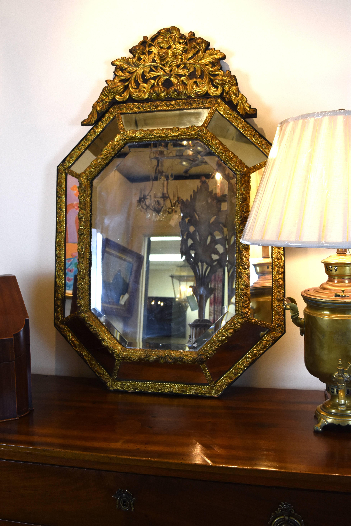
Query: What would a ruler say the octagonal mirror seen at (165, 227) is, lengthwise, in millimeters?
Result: 973 mm.
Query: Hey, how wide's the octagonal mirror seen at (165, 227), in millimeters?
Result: 600 mm.
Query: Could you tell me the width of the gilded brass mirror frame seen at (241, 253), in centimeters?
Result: 60 cm.
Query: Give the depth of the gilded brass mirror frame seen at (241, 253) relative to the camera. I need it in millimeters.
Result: 1474 mm.
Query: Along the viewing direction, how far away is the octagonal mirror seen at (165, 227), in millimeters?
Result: 1535 mm.
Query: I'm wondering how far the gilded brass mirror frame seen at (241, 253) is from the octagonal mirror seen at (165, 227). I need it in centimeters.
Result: 22 cm.
